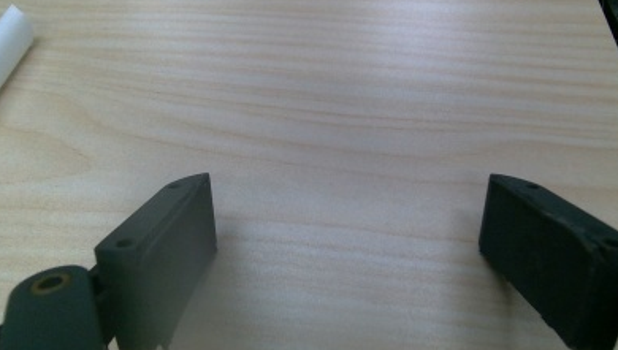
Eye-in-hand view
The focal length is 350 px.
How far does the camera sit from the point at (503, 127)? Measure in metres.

0.123 m

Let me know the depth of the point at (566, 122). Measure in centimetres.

12.3 cm

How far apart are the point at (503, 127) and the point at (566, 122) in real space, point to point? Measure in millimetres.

24 mm

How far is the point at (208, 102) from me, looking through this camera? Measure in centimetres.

13.0 cm

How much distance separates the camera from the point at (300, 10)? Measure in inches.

6.1 in

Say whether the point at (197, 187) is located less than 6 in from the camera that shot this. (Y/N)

Y

